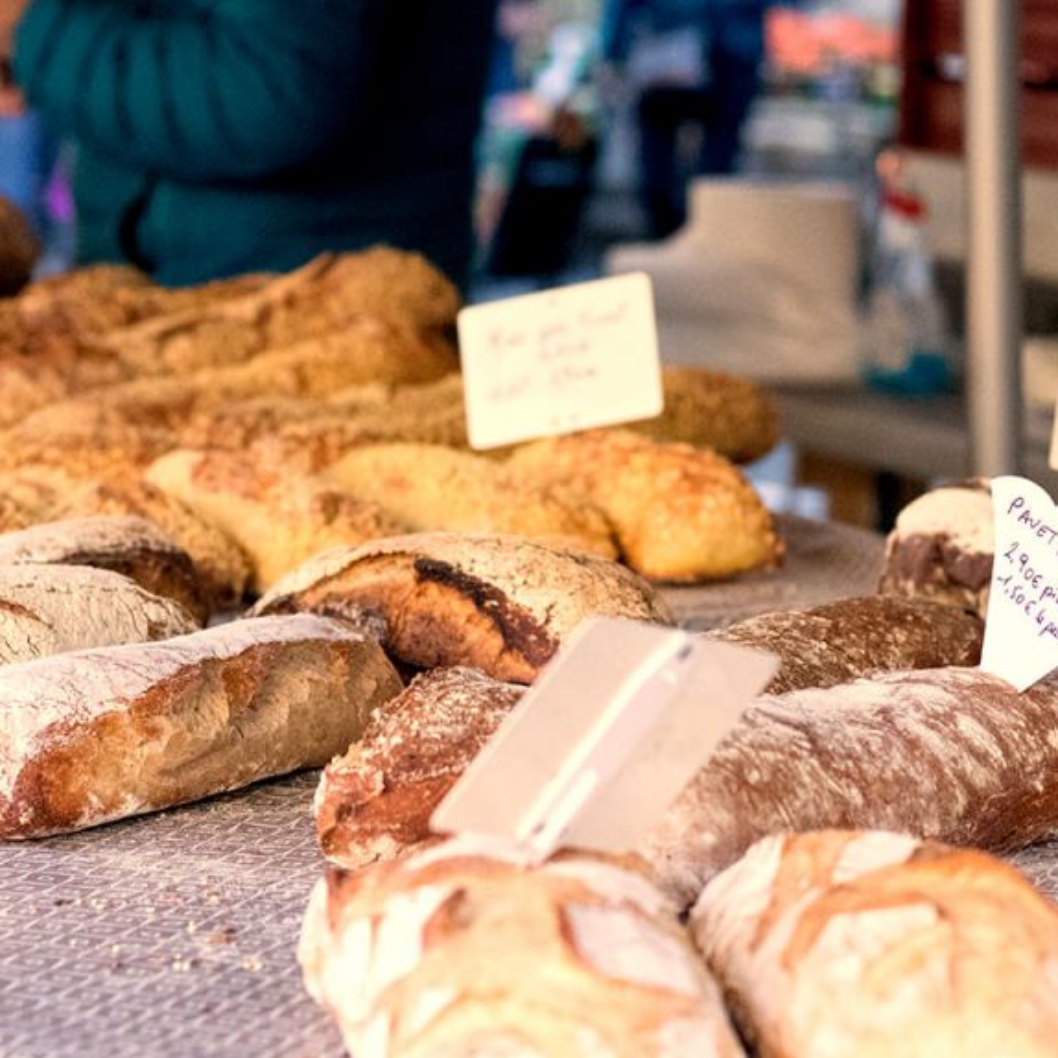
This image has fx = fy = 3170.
Of the white price card at (x=603, y=740) and the handwritten price tag at (x=1046, y=585), the more distant from the viewpoint is the handwritten price tag.
The longest side of the white price card at (x=603, y=740) is approximately 0.14 m.
The scene depth at the scored bread crust at (x=465, y=598) is 1.67 m.
The distance between the lens and the flour-dusted loaf at (x=474, y=710) is 1.42 m.
